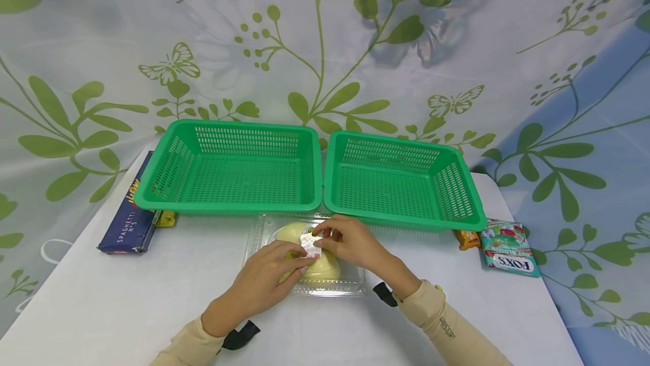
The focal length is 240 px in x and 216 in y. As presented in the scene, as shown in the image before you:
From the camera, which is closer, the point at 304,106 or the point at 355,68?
the point at 355,68

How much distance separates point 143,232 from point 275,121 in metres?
0.39

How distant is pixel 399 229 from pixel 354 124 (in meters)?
0.31

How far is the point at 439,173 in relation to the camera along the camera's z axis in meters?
0.66

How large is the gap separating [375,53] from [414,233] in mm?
445

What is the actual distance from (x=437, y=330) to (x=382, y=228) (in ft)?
0.89

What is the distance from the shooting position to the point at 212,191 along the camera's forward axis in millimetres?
576

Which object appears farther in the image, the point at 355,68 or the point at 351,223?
the point at 355,68

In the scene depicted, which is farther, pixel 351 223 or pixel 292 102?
pixel 292 102

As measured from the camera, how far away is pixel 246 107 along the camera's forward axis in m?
0.58

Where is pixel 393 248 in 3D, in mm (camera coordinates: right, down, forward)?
(173, 169, 564)

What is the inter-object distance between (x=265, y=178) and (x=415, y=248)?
413mm

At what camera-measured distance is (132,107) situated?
0.55 metres

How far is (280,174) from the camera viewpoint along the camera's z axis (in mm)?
630

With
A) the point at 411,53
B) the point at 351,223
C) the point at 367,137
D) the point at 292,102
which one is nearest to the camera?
the point at 351,223

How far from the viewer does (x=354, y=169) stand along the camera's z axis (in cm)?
67.3

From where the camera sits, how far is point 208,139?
62.2cm

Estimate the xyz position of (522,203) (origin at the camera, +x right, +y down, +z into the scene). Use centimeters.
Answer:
(54.4, 5.8, 64.2)

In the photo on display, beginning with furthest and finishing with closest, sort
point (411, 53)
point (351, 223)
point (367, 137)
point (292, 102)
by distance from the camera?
point (367, 137), point (292, 102), point (411, 53), point (351, 223)

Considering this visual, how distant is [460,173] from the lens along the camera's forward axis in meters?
0.59

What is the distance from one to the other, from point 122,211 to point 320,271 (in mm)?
426

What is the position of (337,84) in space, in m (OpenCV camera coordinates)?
(0.036, -0.237, 0.514)

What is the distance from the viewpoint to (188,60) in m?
0.49
